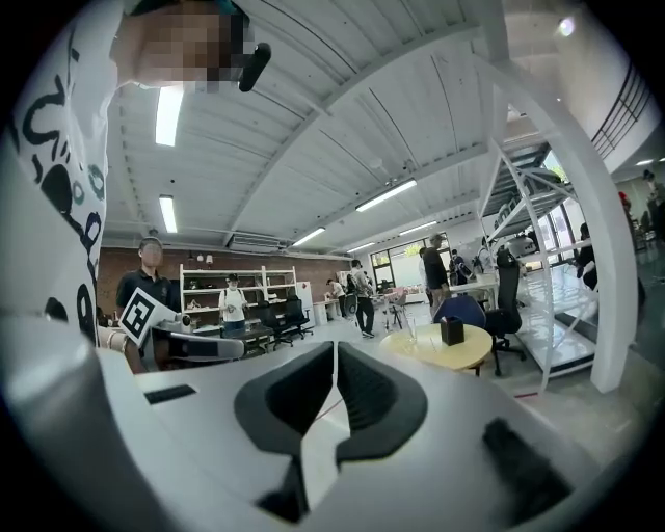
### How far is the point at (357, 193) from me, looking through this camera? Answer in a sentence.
The depth at the point at (357, 193) is 3.16 meters.

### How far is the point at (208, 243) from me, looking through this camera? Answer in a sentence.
The depth at the point at (208, 243) is 3.85 meters.

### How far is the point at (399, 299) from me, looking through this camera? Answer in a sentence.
The depth at the point at (399, 299) is 3.52 meters.

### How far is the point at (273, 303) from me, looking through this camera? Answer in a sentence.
The depth at the point at (273, 303) is 4.57 meters.

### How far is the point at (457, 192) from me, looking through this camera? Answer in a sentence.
The depth at the point at (457, 192) is 3.36 meters.

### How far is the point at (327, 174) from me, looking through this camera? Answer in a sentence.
The depth at the point at (327, 174) is 2.44 meters.

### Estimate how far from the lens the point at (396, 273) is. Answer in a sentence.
The point at (396, 273) is at a depth of 5.62 meters.

